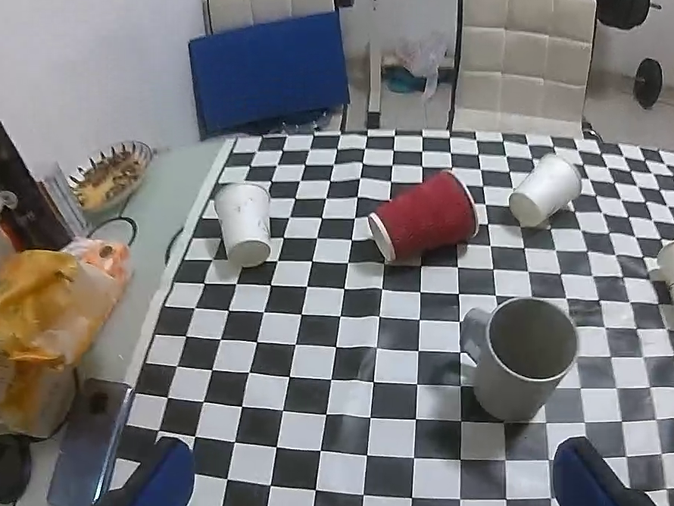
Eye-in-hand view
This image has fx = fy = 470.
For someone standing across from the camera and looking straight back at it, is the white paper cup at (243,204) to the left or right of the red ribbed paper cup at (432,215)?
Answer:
right
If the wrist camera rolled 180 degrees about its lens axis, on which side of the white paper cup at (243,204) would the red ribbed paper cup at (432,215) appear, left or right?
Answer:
left
